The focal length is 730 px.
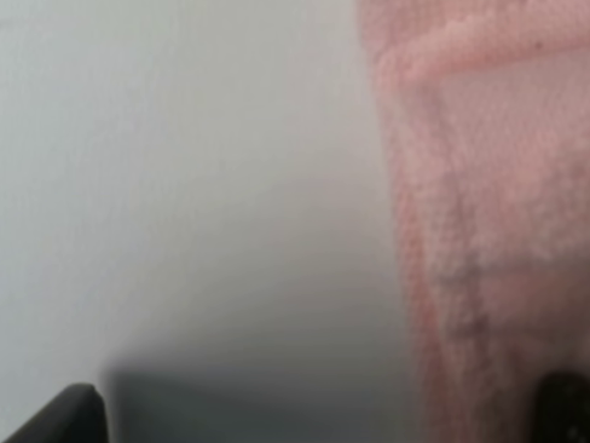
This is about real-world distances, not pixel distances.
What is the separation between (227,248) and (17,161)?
0.106 feet

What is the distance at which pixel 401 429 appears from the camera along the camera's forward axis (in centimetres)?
11.6

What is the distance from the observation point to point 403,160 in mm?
105

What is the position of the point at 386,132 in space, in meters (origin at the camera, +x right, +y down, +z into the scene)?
(0.013, -0.012, 0.103)

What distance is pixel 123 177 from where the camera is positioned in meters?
0.105

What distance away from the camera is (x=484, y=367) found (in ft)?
0.364

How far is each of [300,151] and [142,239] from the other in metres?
0.027

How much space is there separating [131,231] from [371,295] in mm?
37

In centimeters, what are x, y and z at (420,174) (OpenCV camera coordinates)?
(1.8, -0.7, 10.5)

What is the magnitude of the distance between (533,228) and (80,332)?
0.228 ft

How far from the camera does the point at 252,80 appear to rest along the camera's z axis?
0.099m

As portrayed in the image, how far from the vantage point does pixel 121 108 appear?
10.1 cm

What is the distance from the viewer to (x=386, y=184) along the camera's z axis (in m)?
0.103

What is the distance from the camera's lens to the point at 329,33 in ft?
0.316

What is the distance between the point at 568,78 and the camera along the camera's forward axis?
0.330 feet

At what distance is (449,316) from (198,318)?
38 mm

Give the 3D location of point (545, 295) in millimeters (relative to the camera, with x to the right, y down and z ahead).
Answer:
(36, 11, 107)
